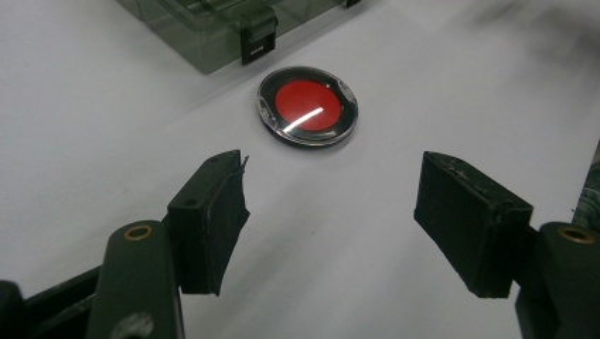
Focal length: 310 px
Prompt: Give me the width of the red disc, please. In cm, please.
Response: Approx. 3.9cm

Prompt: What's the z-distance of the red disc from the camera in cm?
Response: Approx. 18.6cm

